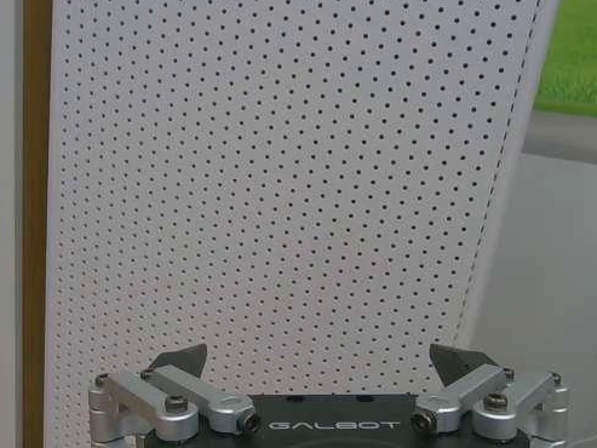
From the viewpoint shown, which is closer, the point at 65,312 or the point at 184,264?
the point at 184,264

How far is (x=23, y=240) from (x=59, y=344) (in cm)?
15.8

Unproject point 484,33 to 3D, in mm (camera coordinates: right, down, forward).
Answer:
(175, -179, 455)

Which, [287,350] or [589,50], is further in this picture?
[589,50]

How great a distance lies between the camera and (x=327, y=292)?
20.95 inches

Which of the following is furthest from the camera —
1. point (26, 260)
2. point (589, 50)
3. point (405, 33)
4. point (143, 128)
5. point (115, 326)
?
point (589, 50)

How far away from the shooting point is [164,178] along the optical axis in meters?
0.55

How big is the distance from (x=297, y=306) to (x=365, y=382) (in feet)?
0.39

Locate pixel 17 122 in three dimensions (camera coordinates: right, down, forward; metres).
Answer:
(-0.369, -0.133, 0.625)

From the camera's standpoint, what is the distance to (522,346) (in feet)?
3.36

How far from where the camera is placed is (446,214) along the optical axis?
1.615 feet

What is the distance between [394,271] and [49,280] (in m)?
0.44

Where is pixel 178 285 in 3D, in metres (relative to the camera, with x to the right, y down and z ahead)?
(-0.144, 0.074, 0.568)

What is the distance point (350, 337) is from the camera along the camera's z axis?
53.7 cm

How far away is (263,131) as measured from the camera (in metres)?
0.51

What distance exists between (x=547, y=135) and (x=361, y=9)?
631 mm

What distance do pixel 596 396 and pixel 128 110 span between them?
107.4 cm

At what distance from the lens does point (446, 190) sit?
0.49 m

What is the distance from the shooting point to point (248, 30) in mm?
495

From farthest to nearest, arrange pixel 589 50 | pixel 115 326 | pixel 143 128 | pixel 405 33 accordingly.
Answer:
pixel 589 50, pixel 115 326, pixel 143 128, pixel 405 33

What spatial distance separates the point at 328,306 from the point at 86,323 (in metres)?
0.32

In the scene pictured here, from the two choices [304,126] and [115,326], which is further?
[115,326]

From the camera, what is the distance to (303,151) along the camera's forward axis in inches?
19.97
